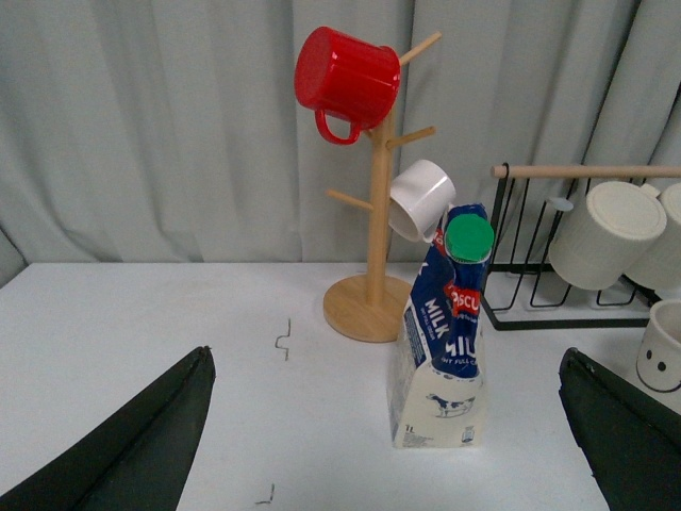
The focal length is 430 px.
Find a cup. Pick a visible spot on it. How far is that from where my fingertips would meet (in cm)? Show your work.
Where the fingertips would meet: pixel (377, 351), depth ~ 10.2 cm
Cup: pixel (346, 79), depth ~ 34.0 cm
Ahead = object depth - fingertip depth = 34.0 - 10.2 = 23.8 cm
Right of the fingertips ~ -0.4 cm
Down from the fingertips ~ -16.8 cm
Distance = sqrt(ahead**2 + right**2 + down**2) = sqrt(23.8**2 + (-0.4)**2 + (-16.8)**2) = 29.1 cm
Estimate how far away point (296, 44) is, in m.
0.44
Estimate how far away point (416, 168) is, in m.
0.47
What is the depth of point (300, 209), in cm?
55.2
